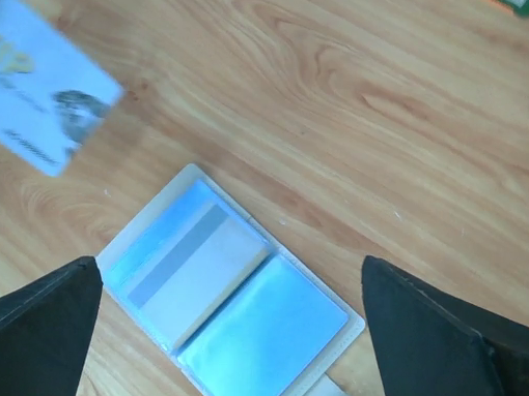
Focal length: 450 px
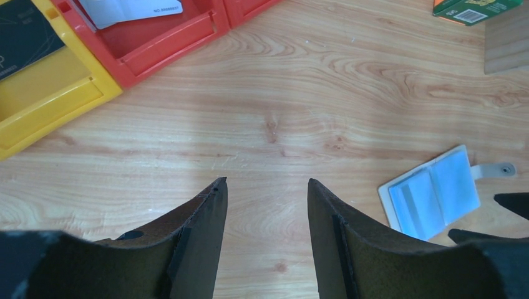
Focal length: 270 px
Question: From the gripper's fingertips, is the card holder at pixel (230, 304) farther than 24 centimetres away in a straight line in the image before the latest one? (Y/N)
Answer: N

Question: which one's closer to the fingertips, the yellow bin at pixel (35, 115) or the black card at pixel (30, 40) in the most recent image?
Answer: yellow bin

